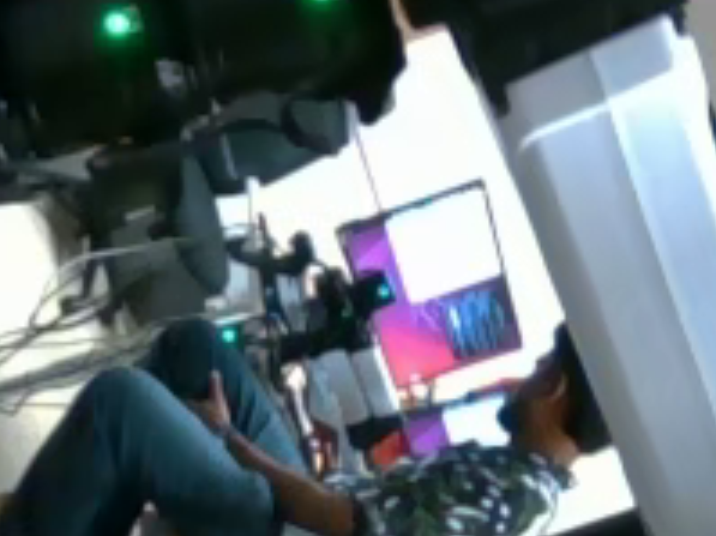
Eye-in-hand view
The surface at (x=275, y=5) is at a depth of 0.331 metres.
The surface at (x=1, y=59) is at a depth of 0.336 metres.
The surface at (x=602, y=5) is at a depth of 0.328 metres.
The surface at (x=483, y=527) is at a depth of 2.009 metres.
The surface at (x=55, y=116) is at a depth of 0.341 metres.
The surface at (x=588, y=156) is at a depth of 0.344 metres.
